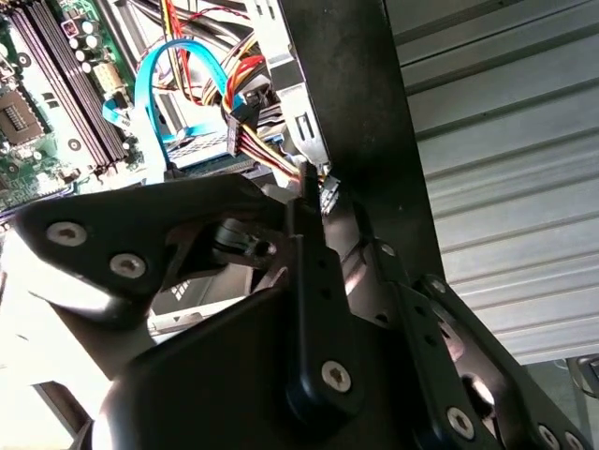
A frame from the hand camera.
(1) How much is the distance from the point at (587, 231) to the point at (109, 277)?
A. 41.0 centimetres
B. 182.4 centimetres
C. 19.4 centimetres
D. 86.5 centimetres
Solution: A. 41.0 centimetres
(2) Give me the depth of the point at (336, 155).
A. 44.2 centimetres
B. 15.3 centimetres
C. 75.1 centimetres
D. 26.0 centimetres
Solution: B. 15.3 centimetres
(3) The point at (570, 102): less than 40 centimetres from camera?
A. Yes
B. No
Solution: A. Yes
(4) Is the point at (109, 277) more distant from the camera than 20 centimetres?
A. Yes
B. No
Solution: B. No
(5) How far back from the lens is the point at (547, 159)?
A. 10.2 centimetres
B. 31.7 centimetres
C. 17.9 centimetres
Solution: B. 31.7 centimetres
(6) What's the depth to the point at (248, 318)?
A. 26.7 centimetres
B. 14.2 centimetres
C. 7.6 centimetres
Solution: C. 7.6 centimetres
